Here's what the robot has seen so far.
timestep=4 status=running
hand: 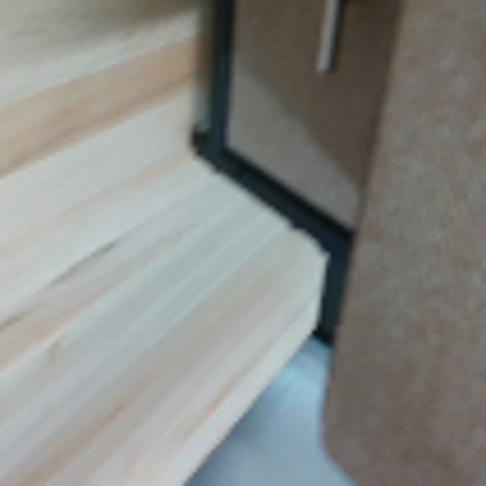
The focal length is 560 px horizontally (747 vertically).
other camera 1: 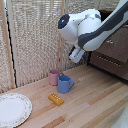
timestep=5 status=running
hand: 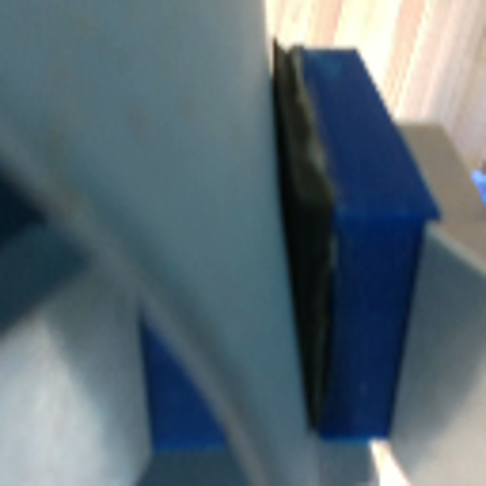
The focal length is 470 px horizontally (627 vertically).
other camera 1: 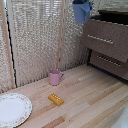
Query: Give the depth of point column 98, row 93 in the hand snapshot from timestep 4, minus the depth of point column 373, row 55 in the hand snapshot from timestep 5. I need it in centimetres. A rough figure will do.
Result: -18 cm
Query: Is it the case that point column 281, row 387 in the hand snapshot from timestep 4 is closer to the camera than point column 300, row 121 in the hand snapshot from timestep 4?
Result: no
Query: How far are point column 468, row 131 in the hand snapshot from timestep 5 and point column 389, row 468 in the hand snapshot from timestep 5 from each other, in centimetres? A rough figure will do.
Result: 37 cm
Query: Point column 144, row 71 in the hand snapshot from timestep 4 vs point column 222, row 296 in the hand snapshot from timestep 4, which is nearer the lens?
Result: point column 144, row 71 in the hand snapshot from timestep 4
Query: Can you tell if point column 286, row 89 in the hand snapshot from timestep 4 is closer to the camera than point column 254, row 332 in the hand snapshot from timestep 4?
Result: yes
